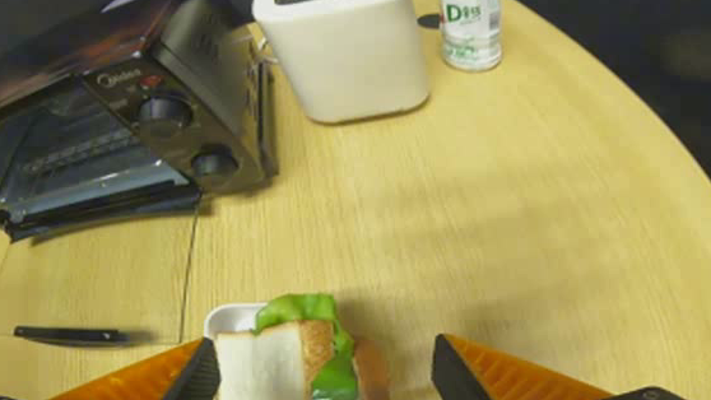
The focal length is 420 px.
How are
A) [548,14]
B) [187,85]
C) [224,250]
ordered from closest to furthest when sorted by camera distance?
[187,85] < [224,250] < [548,14]

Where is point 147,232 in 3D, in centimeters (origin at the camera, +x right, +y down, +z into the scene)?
(-19.1, 3.4, 34.9)

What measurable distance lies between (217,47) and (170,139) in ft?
0.336

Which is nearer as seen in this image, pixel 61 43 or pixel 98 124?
pixel 61 43

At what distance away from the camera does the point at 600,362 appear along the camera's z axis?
234 mm

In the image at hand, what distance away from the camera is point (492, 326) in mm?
264

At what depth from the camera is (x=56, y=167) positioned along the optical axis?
0.399 meters

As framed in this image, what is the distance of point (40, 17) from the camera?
0.528 m

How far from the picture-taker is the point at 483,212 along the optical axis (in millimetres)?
316

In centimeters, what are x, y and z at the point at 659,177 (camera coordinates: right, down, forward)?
(28.1, -2.4, 30.9)

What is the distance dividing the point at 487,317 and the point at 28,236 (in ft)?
1.540

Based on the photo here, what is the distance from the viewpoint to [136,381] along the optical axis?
0.104 meters

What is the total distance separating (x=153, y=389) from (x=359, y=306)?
0.642 ft

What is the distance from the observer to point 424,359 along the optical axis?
25.9 cm

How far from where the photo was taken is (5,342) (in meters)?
0.301

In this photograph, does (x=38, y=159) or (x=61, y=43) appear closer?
(x=61, y=43)

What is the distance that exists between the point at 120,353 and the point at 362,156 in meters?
0.286
